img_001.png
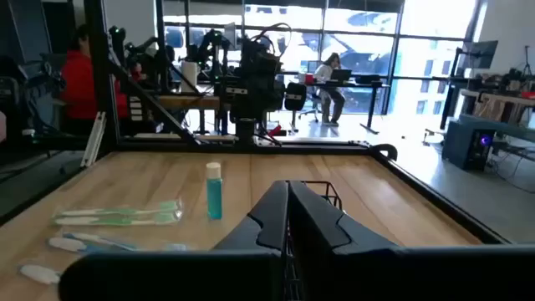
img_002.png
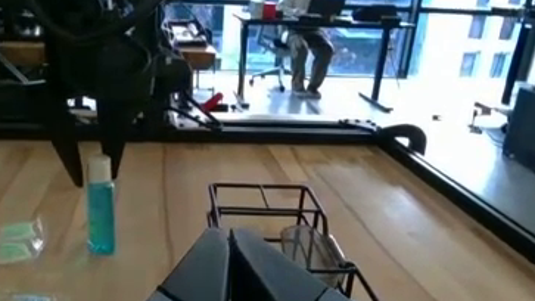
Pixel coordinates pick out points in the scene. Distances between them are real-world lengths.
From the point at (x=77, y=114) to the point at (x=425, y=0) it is 15 ft.
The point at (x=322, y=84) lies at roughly 15 ft from the camera.
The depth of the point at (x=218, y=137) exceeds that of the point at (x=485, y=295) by 1 ft.
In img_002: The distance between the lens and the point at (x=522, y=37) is 13 ft.
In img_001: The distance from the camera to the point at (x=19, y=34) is 8 ft.
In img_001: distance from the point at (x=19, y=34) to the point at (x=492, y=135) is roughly 16 ft
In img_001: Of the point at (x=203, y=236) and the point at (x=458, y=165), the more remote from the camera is the point at (x=458, y=165).
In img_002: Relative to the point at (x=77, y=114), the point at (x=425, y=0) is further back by 13 ft.
